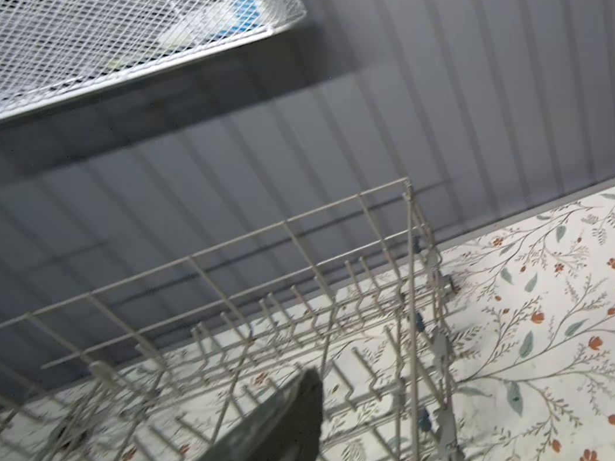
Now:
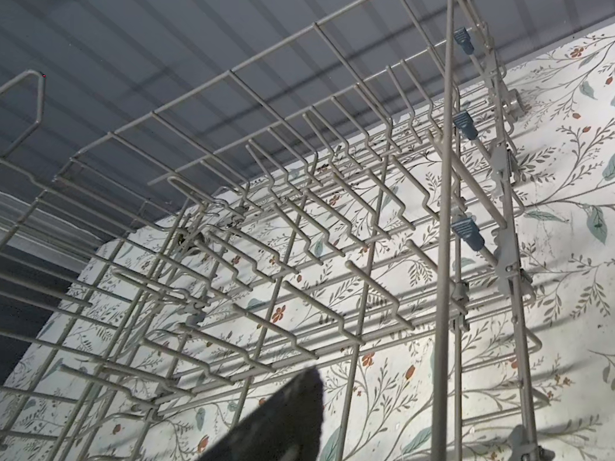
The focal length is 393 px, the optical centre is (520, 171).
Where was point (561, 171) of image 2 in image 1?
[485, 349]
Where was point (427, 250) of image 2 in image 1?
[363, 430]
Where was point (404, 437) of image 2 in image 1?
out of view
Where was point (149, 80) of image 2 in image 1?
[76, 253]
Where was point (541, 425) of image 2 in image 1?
out of view
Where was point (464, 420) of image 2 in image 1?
out of view
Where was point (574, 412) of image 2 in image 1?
out of view
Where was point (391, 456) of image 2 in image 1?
out of view
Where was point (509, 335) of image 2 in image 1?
out of view
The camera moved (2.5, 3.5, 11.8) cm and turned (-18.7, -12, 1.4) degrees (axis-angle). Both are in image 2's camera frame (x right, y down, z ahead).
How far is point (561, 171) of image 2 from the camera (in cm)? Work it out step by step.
Match in image 1: (485, 349)
Lens distortion: small, but non-square pixels can throw off triangulation
Estimated depth ≈ 36.7 cm
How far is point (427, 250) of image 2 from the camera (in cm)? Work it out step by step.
Match in image 1: (363, 430)
Lens distortion: small, but non-square pixels can throw off triangulation
Estimated depth ≈ 37.5 cm
